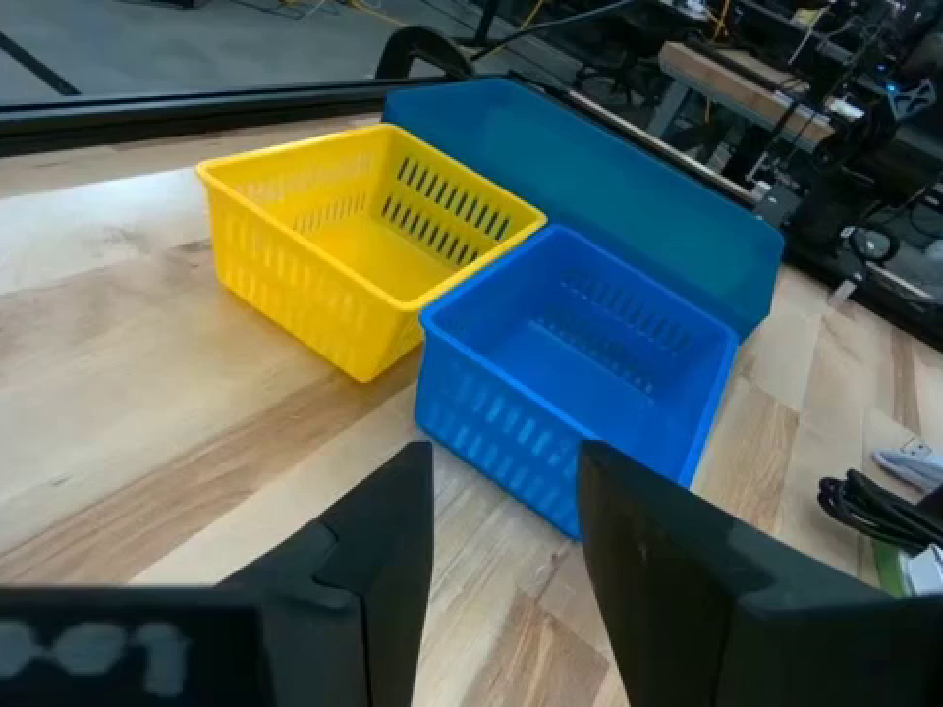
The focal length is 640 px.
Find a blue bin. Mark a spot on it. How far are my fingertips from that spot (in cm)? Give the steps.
Where the fingertips would meet: pixel (513, 472), depth ≈ 11.0 cm
Blue bin: pixel (574, 356), depth ≈ 35.6 cm
Forward = object depth - fingertip depth = 35.6 - 11.0 = 24.6 cm
Right of the fingertips ≈ 5.7 cm
Down from the fingertips ≈ -2.2 cm
Total distance = √(forward² + right² + down²) = √(24.6² + 5.7² + (-2.2)²) = 25.3 cm
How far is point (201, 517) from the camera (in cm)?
20.6
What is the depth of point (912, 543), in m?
0.30
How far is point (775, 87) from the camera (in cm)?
192.8
